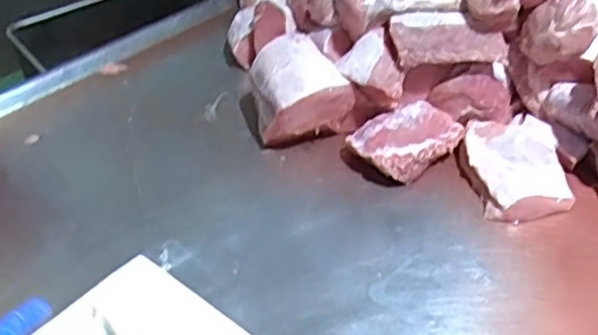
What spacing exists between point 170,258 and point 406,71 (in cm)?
47.3

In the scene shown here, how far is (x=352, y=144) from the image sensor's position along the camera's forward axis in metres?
1.01

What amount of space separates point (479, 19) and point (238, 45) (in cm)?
49.3

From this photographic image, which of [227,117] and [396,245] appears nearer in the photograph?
[396,245]

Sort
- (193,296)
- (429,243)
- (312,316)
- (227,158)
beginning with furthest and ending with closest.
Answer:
(227,158) > (429,243) > (312,316) > (193,296)

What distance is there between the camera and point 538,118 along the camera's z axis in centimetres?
102.0

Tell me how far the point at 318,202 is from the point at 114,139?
41.5 centimetres

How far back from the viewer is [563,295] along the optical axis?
823 mm

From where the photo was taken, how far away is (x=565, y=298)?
2.691 ft

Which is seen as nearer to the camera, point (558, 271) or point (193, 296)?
point (193, 296)

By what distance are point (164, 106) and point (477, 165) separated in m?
0.60

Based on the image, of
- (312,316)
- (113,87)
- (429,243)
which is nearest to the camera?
(312,316)

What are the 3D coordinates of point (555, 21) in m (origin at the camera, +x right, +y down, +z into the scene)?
(0.382, -0.217, 0.945)

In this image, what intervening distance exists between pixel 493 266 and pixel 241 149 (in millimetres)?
456

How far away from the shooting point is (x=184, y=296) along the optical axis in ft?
1.92

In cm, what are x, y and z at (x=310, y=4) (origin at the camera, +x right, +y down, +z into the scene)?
(2.2, -30.6, 118.8)

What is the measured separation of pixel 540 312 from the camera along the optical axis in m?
0.79

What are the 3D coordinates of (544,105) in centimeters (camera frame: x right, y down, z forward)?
(39.3, -9.9, 101.4)

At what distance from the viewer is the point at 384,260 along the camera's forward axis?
85.3 centimetres

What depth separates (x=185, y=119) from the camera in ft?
3.86

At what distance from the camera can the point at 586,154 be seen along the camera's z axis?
954 millimetres

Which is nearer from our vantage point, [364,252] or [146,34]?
[364,252]

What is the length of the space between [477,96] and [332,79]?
232mm
